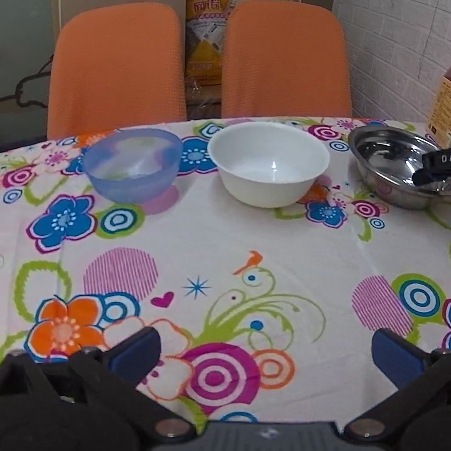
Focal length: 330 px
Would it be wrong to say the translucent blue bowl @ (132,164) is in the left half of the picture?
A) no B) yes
A
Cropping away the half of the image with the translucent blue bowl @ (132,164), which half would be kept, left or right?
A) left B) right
B
